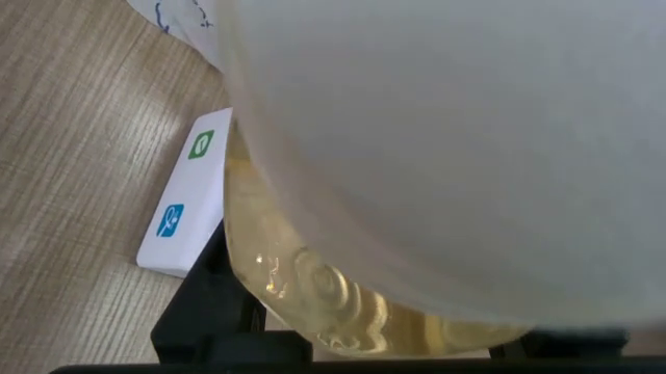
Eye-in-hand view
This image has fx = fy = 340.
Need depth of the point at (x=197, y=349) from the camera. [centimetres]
Approx. 6.7 cm.
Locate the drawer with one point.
The camera can't see the drawer from here.
